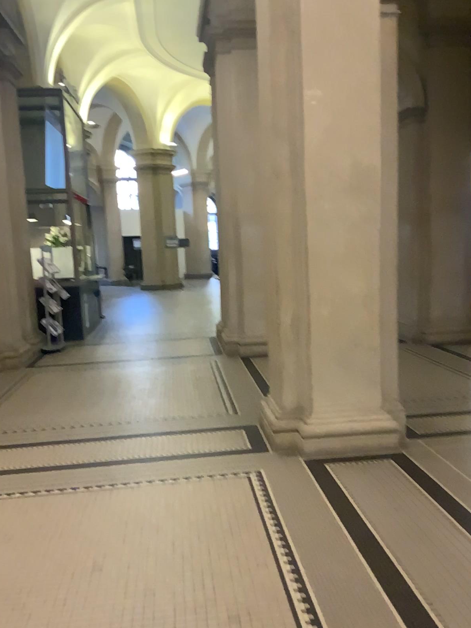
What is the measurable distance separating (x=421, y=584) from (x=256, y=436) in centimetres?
225

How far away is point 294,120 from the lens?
14.1 feet

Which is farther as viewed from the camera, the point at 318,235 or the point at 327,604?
the point at 318,235

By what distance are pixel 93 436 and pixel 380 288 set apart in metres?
2.50

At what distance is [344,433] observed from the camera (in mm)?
4414

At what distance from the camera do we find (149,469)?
432 cm

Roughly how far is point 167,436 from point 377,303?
1.93 meters

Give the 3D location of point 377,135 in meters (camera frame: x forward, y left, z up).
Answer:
(4.30, -0.97, 1.22)

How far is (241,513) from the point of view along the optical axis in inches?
139

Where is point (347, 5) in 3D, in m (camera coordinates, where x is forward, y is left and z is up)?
(4.14, -0.74, 2.03)

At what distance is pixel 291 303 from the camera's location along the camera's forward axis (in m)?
4.55

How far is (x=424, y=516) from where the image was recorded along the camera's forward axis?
3.37m

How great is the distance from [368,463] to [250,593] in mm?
1766

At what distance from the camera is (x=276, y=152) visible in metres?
4.52

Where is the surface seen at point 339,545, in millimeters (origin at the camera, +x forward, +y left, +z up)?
(3086, -513, -1150)

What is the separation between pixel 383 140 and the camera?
171 inches

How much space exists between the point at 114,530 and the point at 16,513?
718mm

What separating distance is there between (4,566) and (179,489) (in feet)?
3.86

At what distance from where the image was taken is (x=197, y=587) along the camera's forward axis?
9.07ft
